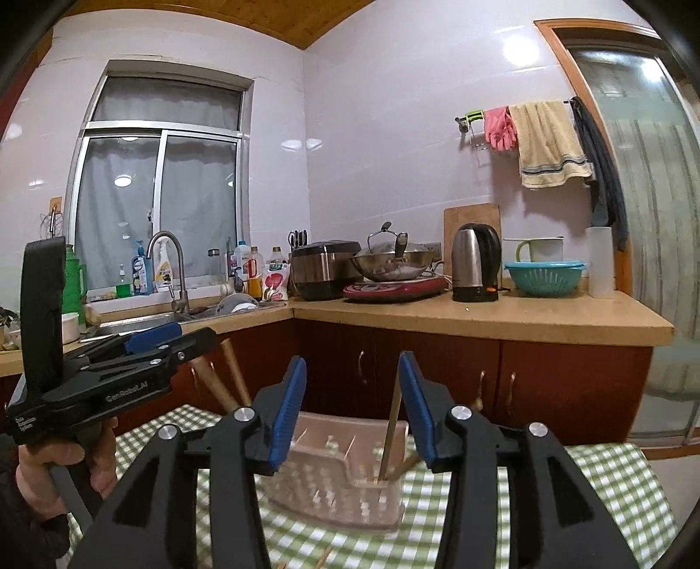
Q: Is the spot at [303, 503] more remote from the camera than the spot at [463, 357]?
A: No
Q: If you measured straight from the spot at [511, 329] to the spot at [153, 417] with a ruler, what would you get in mm? A rough figure will do. Don't use digits.
A: Nine hundred sixty-nine millimetres
Q: Find the distance between the spot at [153, 417] and the camera. Report lengths in mm. A rough figure will do. Don't use digits.
A: Five hundred eighty millimetres
Q: what is distance of the spot at [166, 158] to the camera
Report lengths in mm. A rough figure will do. Don't use digits.
A: One thousand one hundred eighty-six millimetres
Q: dist the spot at [303, 503] to the spot at [343, 431] in mm? A rough figure will do. Don't use digits.
A: One hundred twelve millimetres
Q: Could you estimate how far the spot at [343, 431] is from the camera in mm? A rough figure will do. Don't use digits.
A: Two hundred eighty-seven millimetres
Q: What's the distance to the spot at [511, 329] from the camera position in mm? A rough figure will do. Don't use digits.
A: Four hundred seventy-one millimetres
Q: please estimate depth for the spot at [298, 126]
Report lengths in mm. A rough figure will do. Don't use digits.
A: One thousand six hundred forty-nine millimetres
